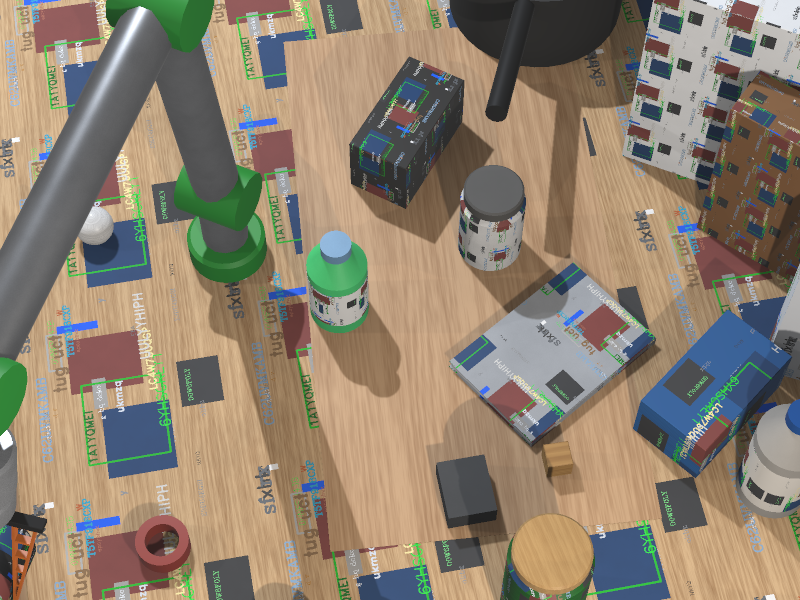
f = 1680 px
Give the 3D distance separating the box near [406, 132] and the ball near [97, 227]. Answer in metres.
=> 0.33 meters
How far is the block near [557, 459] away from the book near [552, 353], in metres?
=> 0.12 meters
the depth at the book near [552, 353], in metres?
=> 1.66 meters
